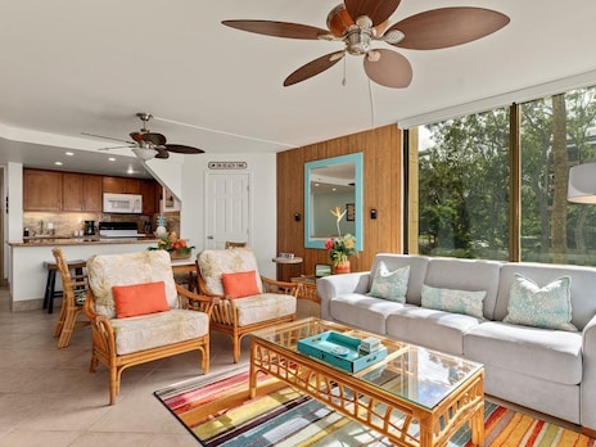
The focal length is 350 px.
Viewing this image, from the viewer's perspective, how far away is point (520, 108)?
350cm

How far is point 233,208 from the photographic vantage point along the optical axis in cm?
630

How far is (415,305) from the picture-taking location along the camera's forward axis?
3398 mm

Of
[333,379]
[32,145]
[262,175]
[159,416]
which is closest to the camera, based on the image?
[333,379]

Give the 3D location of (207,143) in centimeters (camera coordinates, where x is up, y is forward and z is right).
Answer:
(126, 559, -142)

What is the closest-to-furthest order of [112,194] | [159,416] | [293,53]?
[159,416] < [293,53] < [112,194]

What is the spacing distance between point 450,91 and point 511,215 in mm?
1382

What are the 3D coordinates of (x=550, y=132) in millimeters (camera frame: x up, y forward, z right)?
(874, 3335, 2442)

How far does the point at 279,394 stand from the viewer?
2.42 metres

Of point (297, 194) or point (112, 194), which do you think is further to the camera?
point (112, 194)

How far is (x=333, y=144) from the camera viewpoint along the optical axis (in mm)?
5236

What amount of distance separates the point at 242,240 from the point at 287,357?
14.3ft

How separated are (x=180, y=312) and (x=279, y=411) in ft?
3.93

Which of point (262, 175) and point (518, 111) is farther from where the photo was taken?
point (262, 175)

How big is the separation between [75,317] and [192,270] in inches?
47.8

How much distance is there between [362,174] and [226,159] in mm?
2678

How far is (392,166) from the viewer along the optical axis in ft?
14.7

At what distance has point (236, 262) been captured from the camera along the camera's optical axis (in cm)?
375

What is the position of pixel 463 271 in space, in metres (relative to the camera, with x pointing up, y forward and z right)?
(-0.44, 3.20, 1.52)

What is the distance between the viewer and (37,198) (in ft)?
22.4

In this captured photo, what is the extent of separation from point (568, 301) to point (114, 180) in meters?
7.99

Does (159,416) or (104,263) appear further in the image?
(104,263)

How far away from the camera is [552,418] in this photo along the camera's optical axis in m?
2.11
